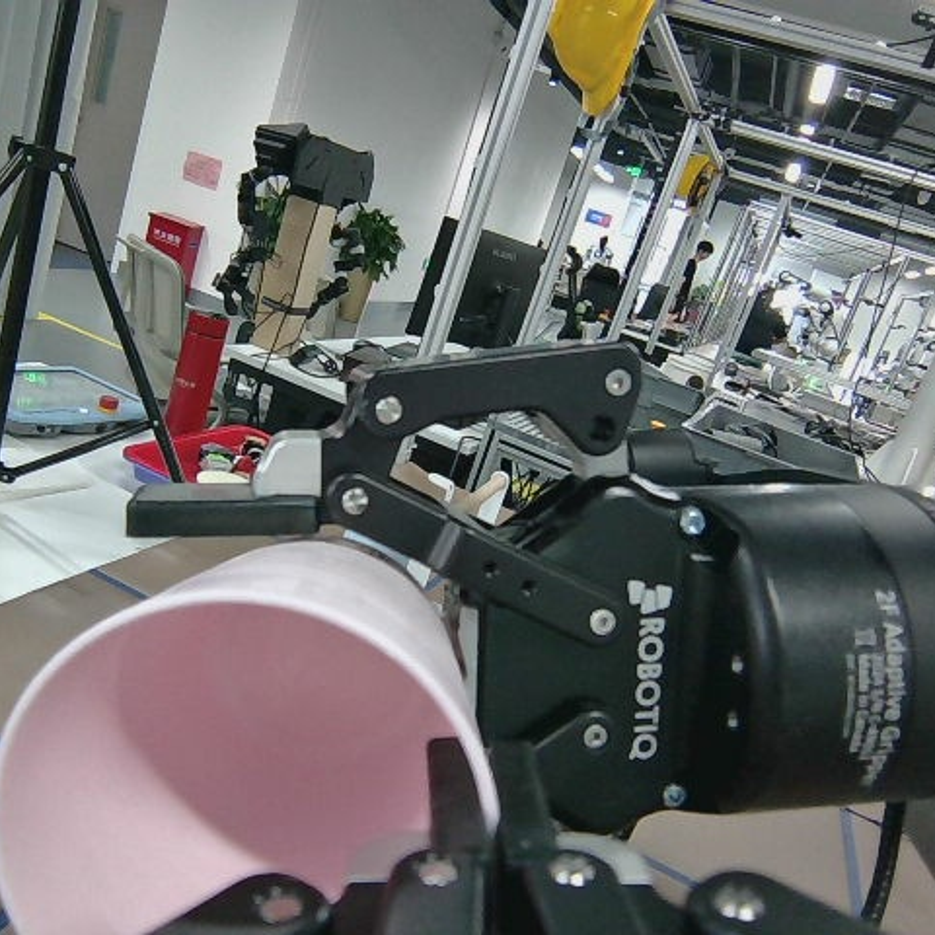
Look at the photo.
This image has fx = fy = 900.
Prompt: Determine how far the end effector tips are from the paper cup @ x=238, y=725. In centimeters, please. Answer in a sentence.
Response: Measured from the fingertips, the paper cup @ x=238, y=725 is 6.9 centimeters away.

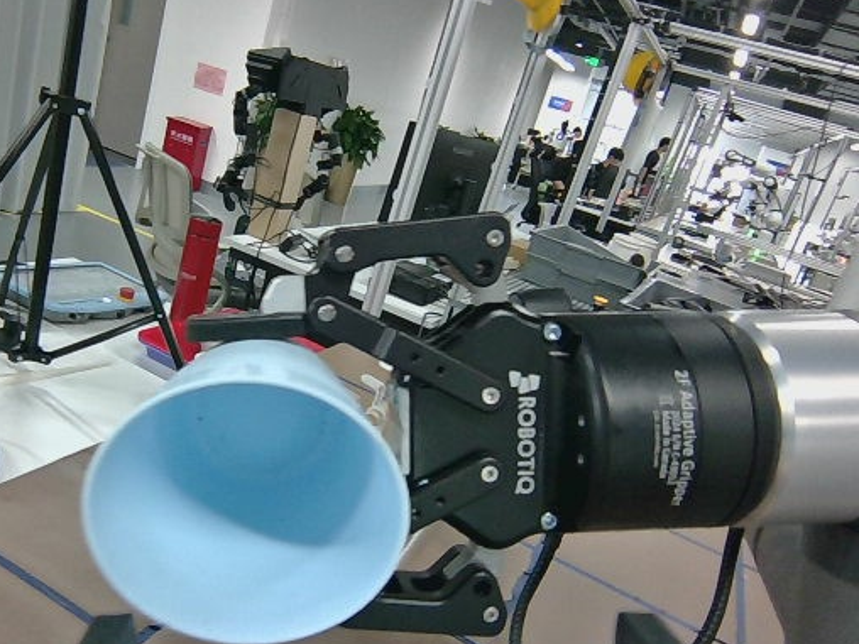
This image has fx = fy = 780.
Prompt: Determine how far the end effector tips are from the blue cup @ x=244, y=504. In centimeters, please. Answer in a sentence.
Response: Measured from the fingertips, the blue cup @ x=244, y=504 is 10.8 centimeters away.

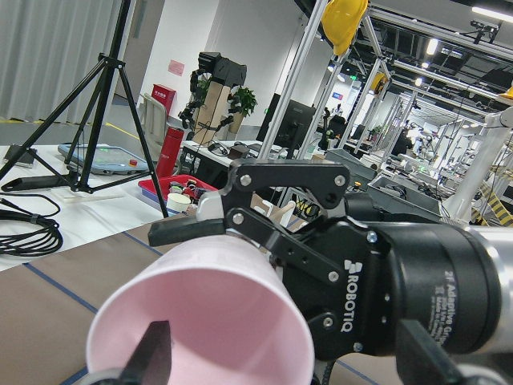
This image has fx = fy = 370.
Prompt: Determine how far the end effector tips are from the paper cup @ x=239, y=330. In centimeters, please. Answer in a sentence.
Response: Measured from the fingertips, the paper cup @ x=239, y=330 is 3.3 centimeters away.

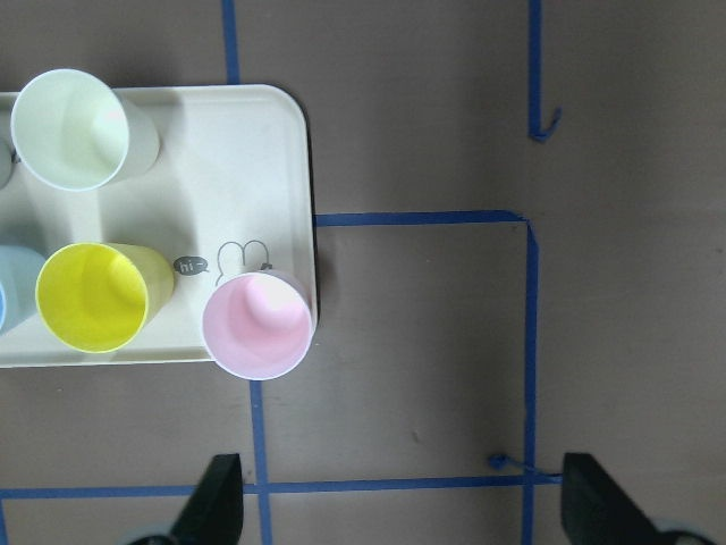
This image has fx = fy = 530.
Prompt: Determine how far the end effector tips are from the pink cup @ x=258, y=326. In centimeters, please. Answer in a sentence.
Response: Measured from the fingertips, the pink cup @ x=258, y=326 is 29.8 centimeters away.

